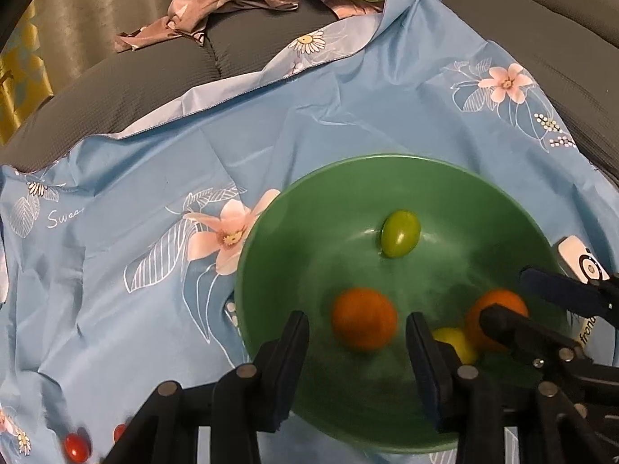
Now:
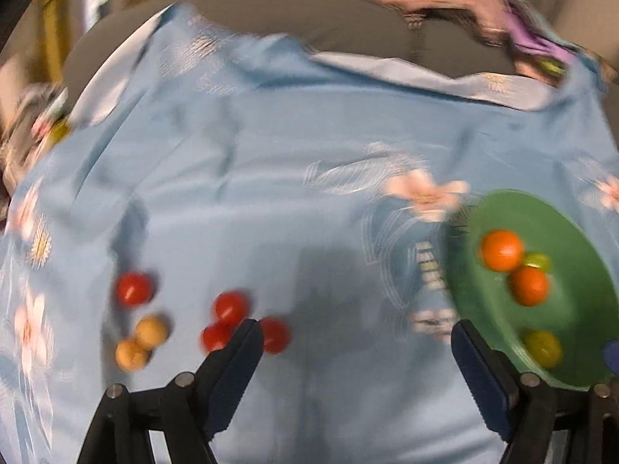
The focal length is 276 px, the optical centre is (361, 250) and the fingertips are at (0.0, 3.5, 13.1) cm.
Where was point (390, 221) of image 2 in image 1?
[199, 293]
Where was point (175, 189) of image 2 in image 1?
[56, 350]
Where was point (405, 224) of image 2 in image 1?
[211, 289]
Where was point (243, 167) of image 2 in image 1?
[87, 302]
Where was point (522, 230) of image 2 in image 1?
[355, 202]
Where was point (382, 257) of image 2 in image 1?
[211, 333]
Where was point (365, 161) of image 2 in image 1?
[168, 231]
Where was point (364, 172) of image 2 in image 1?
[170, 245]
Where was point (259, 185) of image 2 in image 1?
[100, 314]
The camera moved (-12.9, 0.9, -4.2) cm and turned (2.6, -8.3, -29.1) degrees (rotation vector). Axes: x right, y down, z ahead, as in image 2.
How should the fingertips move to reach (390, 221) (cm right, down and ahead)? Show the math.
Match in image 1: (199, 293)
Lens distortion: too large to triangulate
Depth: about 24.8 cm
Right of the camera = (x - centre x) * depth / focal length = (390 - 361) * 24.8 / 276 = 2.6 cm
Down from the camera = (y - centre y) * depth / focal length = (221 - 250) * 24.8 / 276 = -2.6 cm
Offset = (right, down, depth) - fingertips = (2.6, -2.6, 24.8) - (0.0, 3.5, 13.1) = (2.6, -6.1, 11.7) cm
Would the fingertips close on that exact spot? no
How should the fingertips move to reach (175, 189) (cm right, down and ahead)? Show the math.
Match in image 1: (56, 350)
Lens distortion: too large to triangulate
Depth: about 21.7 cm
Right of the camera: about -17.9 cm
Down from the camera: about -5.9 cm
Offset = (right, down, depth) - fingertips = (-17.9, -5.9, 21.7) - (0.0, 3.5, 13.1) = (-17.9, -9.4, 8.6) cm
Would the fingertips close on that exact spot? no
